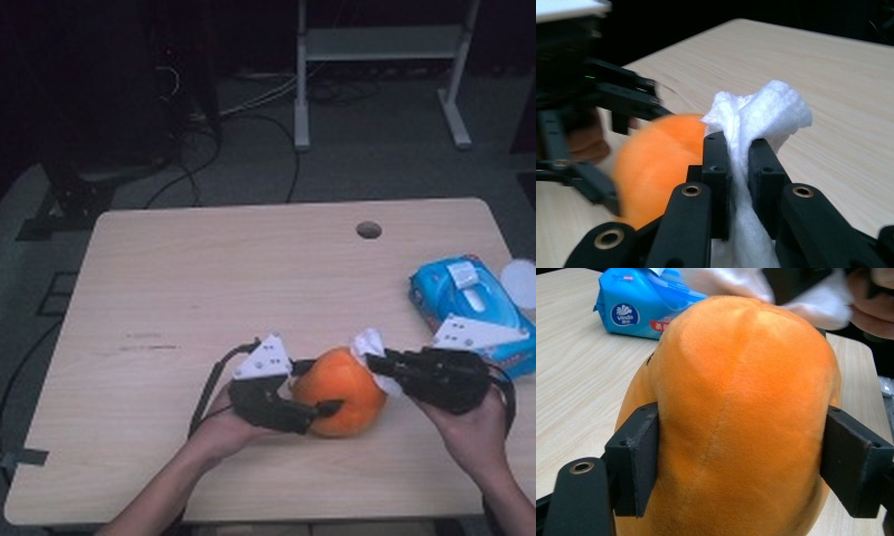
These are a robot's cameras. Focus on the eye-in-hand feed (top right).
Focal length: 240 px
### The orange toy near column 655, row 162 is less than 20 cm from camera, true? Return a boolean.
True

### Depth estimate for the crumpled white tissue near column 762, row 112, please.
~9.9 cm

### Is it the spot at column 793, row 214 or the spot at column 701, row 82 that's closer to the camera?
The spot at column 793, row 214

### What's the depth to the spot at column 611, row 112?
~20.6 cm

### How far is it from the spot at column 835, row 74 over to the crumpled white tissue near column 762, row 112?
~34.9 cm

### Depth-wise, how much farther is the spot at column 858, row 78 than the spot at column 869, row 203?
~15.1 cm

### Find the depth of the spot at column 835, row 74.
~39.0 cm

